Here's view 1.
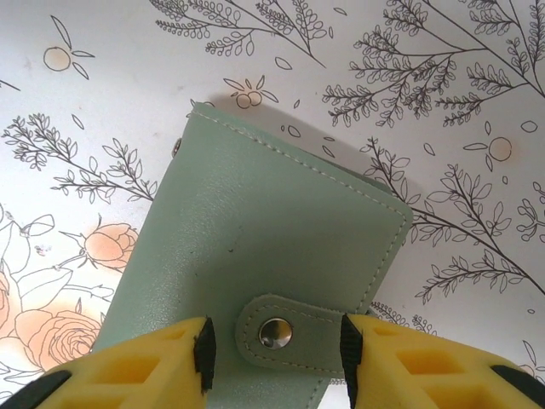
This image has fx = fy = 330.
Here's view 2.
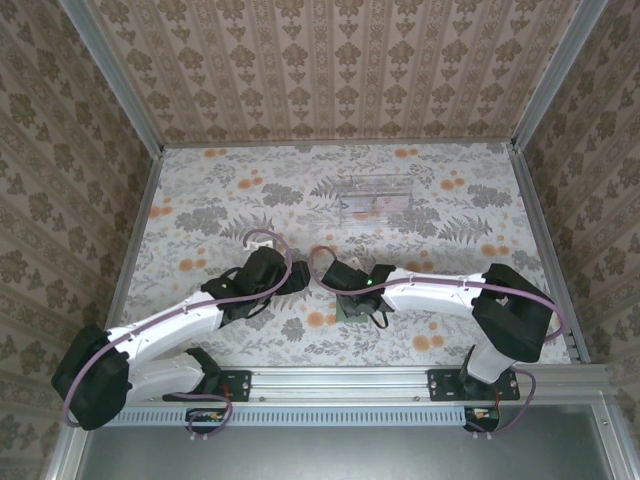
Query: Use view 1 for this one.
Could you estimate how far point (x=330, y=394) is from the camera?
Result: Approximately 0.126 m.
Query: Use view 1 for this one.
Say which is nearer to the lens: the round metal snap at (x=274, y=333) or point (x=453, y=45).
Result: The round metal snap at (x=274, y=333).
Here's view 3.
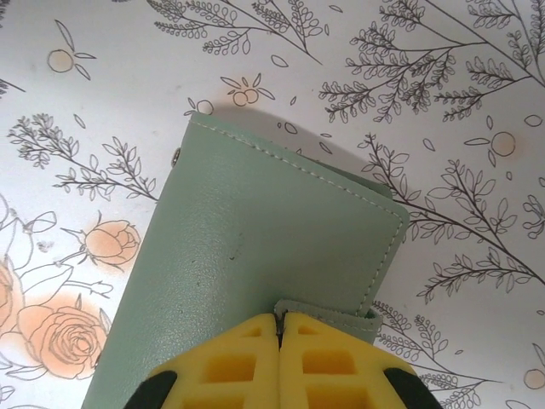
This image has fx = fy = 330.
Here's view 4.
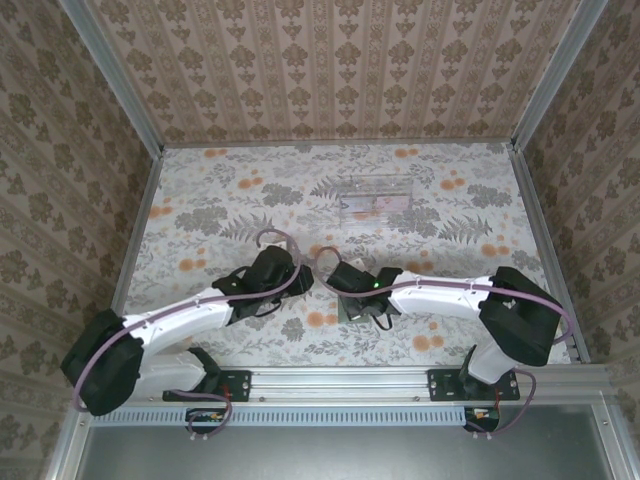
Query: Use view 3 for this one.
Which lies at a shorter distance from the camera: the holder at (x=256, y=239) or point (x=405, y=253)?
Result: The holder at (x=256, y=239).
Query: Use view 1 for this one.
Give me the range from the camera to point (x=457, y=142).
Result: Approximately 0.122 m.
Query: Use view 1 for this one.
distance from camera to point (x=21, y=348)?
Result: Approximately 0.116 m.
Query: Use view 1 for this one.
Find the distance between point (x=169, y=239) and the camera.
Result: Approximately 0.097 m.
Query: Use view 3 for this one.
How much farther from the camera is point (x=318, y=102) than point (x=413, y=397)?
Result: Approximately 0.064 m.
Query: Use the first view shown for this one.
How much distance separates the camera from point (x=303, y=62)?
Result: Approximately 0.116 m.
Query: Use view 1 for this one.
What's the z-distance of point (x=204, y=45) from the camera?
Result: Approximately 0.113 m.
